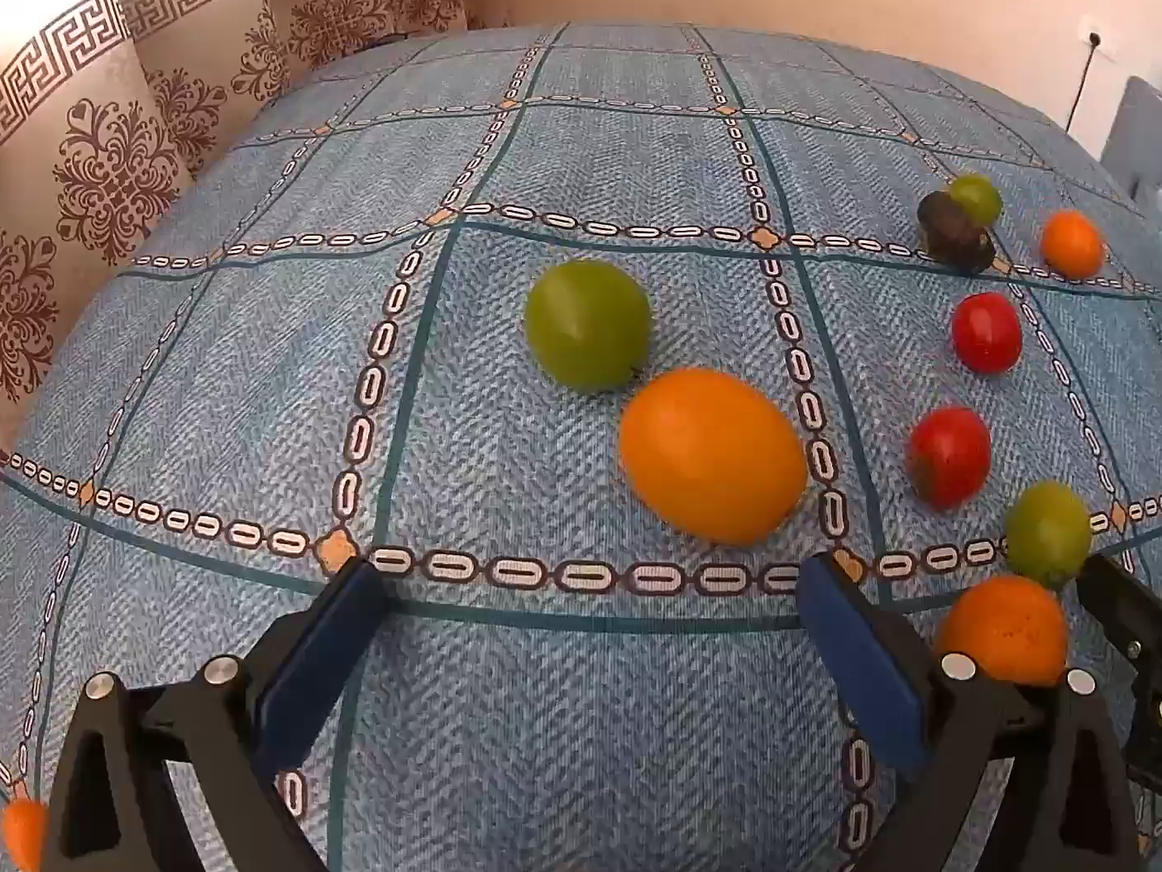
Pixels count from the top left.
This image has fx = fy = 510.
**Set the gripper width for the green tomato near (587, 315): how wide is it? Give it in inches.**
1.3 in.

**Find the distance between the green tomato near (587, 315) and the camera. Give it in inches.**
4.8 in.

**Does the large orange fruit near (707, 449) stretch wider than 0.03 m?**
Yes.

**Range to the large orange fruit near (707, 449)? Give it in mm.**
100 mm.

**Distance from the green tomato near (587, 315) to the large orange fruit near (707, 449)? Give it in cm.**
4.5 cm.

